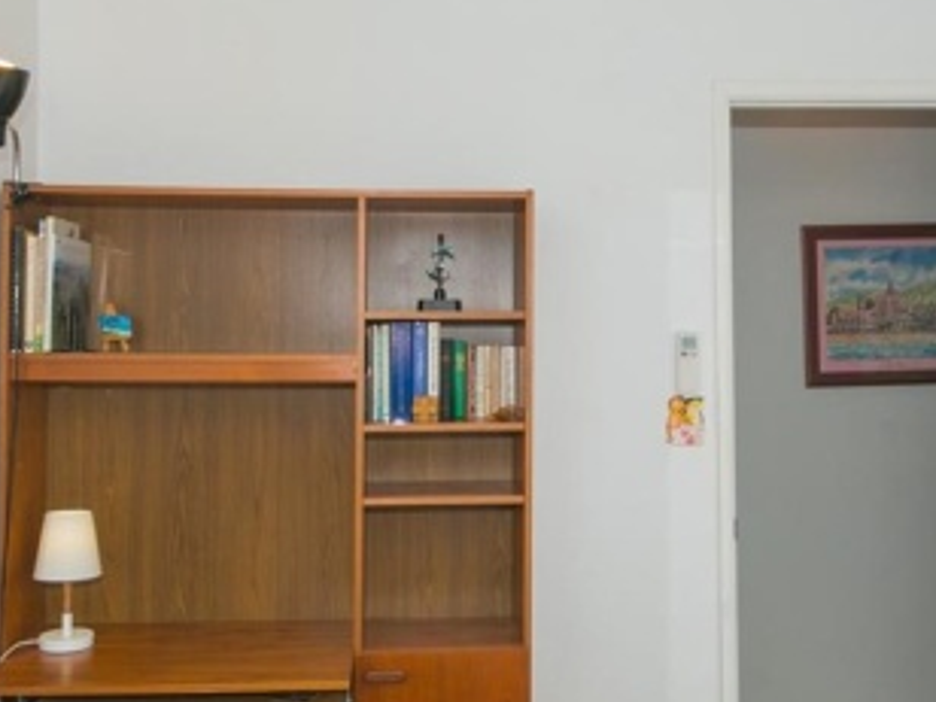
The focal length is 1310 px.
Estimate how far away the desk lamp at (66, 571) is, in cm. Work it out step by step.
Edge pixels: (67, 508), (67, 654)
Actual size ≈ 32.1 cm
Size in the image = 654 - 508 = 146 px
Distance from the camera = focal length * actual size / size in the image = 1310 * 32.1 / 146 = 288.0 cm
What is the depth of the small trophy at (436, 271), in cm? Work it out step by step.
Edge pixels: (440, 231), (442, 310)
Actual size ≈ 20.2 cm
Size in the image = sqrt((442 - 440)^2 + (310 - 231)^2) = 79 px
Distance from the camera = focal length * actual size / size in the image = 1310 * 20.2 / 79 = 335.0 cm
